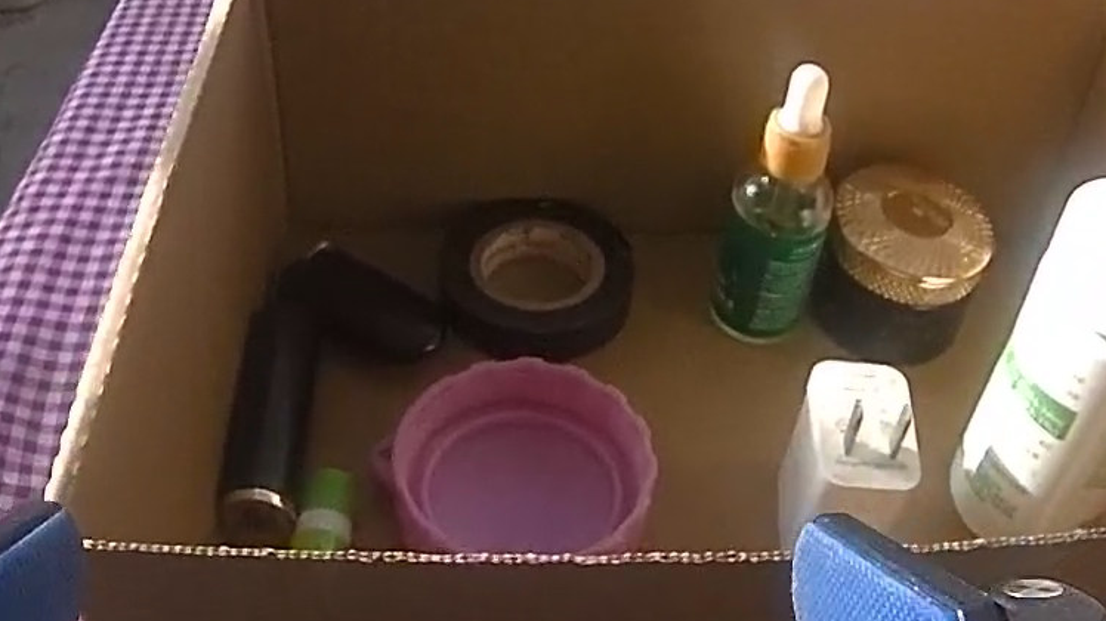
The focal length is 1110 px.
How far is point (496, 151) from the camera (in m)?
0.363
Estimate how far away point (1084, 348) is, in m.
0.230
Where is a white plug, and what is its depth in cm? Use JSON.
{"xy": [856, 451], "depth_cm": 25.5}
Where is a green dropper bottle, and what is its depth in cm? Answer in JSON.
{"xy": [775, 228], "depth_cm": 31.4}
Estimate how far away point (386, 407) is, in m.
0.324
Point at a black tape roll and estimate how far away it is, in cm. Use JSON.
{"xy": [540, 271], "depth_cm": 35.8}
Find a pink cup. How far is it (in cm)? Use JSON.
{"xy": [521, 475], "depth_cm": 29.9}
